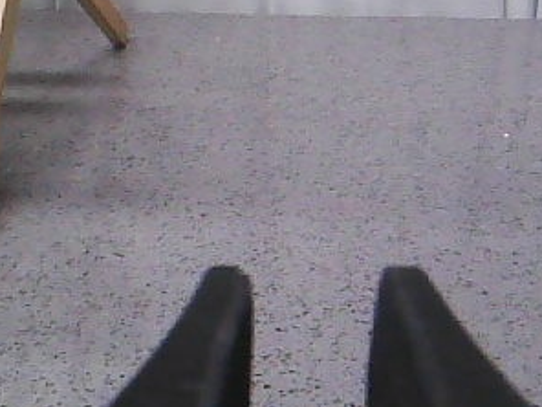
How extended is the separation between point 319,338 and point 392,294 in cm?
30.5

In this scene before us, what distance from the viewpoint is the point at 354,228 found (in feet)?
1.57

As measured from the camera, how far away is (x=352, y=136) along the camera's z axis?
1.850 feet

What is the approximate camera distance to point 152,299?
43.8 centimetres

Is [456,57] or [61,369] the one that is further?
[456,57]

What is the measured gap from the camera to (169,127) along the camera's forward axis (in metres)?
0.58

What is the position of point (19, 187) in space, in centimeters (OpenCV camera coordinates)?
(-14.3, -1.0, 52.8)

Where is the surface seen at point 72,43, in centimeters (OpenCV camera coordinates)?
(-15.6, -12.6, 70.8)

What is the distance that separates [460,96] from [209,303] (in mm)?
525

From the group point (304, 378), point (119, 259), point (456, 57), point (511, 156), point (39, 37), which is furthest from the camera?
point (39, 37)

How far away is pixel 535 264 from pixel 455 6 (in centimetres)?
33.8

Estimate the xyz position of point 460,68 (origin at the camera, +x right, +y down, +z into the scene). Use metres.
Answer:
(0.137, -0.097, 0.643)

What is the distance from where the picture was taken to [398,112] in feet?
1.93

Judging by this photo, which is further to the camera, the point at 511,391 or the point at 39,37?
the point at 39,37

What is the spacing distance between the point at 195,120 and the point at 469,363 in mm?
509

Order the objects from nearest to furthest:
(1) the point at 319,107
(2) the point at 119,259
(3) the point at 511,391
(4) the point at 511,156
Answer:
(3) the point at 511,391, (2) the point at 119,259, (4) the point at 511,156, (1) the point at 319,107

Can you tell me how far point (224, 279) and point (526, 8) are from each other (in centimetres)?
67.0

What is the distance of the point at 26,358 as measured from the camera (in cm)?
40.9

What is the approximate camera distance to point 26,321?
429 mm

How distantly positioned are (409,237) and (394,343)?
1.203ft

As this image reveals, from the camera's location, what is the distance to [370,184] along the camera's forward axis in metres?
0.52

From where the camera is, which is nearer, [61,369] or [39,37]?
[61,369]

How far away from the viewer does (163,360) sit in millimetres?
91
